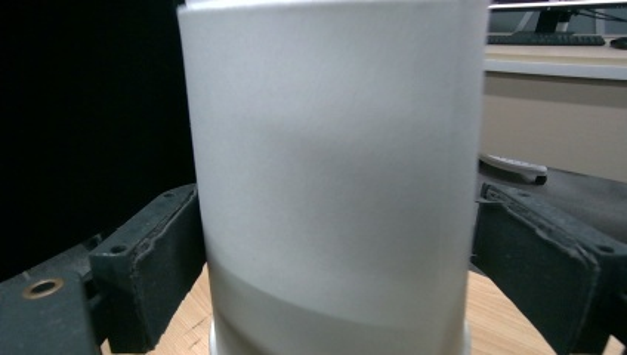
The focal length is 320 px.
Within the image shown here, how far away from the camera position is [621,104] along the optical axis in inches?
41.06

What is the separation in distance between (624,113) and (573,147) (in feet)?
0.572

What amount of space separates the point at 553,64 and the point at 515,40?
34.6 cm

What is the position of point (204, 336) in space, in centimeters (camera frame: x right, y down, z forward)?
(-13.2, 19.5, 39.2)

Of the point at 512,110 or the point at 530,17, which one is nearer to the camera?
the point at 512,110

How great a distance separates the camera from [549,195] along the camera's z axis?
5.243 feet

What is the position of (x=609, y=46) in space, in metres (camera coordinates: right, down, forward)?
(1.099, -0.483, 1.184)

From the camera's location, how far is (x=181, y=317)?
1.369ft

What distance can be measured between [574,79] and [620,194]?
0.874 meters

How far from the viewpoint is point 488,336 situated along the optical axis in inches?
14.57

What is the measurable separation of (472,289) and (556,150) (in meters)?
1.092

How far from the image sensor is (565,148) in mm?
1195

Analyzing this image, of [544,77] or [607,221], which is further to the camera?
[607,221]

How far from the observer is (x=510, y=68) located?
1.180 meters

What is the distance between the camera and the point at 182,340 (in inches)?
15.33

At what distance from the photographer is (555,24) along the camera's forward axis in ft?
4.849
